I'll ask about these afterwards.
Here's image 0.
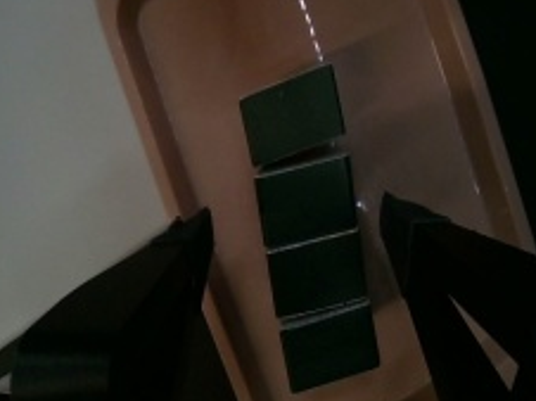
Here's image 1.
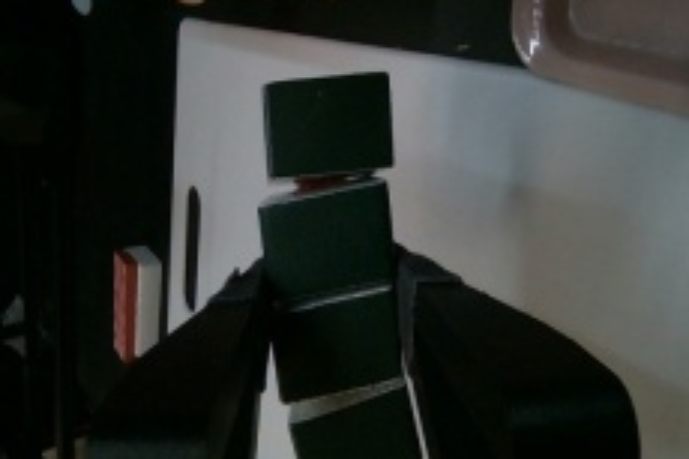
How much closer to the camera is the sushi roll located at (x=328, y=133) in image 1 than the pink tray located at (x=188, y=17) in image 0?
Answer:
4.7 cm.
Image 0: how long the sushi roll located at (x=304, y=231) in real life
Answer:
Roughly 3.7 cm.
